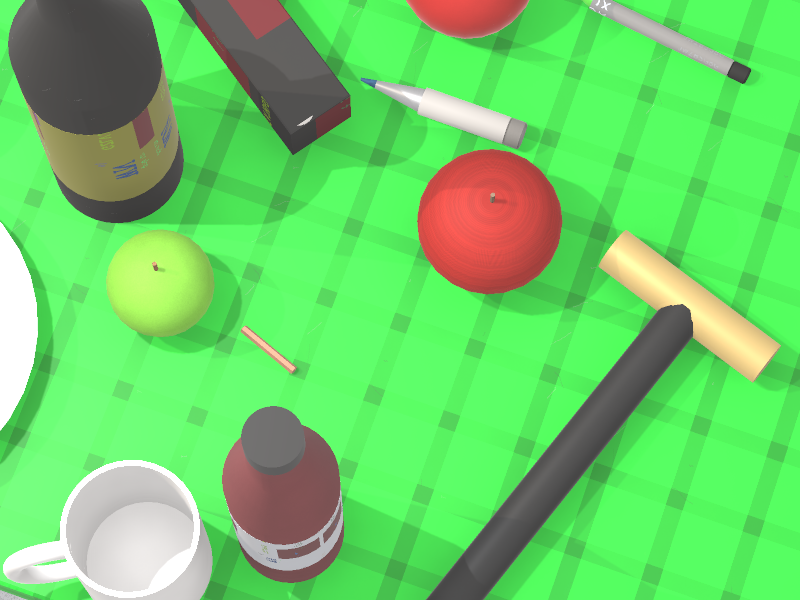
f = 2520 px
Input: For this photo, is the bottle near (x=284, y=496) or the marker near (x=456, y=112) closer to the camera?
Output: the bottle
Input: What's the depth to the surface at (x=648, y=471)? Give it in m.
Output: 1.43 m
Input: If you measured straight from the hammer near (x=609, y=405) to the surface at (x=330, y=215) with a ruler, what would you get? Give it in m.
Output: 0.20 m
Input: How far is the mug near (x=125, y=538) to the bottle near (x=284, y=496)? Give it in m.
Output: 0.20 m
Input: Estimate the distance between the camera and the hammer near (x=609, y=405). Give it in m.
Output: 1.41 m
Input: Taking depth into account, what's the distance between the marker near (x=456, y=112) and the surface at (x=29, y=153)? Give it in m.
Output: 0.25 m
